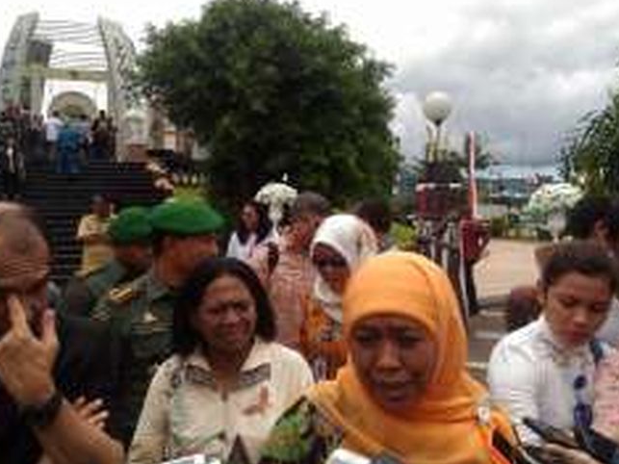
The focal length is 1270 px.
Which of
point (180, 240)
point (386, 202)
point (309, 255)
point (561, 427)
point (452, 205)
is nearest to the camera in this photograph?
point (561, 427)

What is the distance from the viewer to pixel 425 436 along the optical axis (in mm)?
2348

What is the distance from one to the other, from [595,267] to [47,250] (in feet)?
4.85

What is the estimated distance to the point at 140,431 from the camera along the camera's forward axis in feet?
11.6

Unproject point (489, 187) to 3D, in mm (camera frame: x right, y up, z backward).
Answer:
(10368, 2578, -73209)

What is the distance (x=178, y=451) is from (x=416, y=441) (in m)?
1.31

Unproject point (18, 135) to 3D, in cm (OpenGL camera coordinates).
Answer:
(-706, 235, -3099)

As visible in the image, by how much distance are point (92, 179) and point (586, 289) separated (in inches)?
1117

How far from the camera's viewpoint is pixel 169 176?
1402 inches

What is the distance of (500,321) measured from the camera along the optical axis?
1820 cm

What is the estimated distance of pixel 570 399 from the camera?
336cm

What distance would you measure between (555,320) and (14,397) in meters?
1.55

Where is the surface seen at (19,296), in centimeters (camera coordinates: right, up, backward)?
(-59, -13, -261)

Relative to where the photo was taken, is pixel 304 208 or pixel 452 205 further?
pixel 452 205

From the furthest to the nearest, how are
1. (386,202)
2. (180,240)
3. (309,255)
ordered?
(386,202) → (309,255) → (180,240)

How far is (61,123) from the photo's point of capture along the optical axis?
32.2 meters

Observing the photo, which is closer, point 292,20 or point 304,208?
point 304,208

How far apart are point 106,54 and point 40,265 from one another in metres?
62.2

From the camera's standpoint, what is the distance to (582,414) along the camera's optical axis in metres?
3.29

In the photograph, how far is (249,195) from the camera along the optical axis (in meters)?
27.7

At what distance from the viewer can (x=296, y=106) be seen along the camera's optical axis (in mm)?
27230

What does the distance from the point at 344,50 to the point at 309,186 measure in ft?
10.5

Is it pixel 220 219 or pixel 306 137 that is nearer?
pixel 220 219
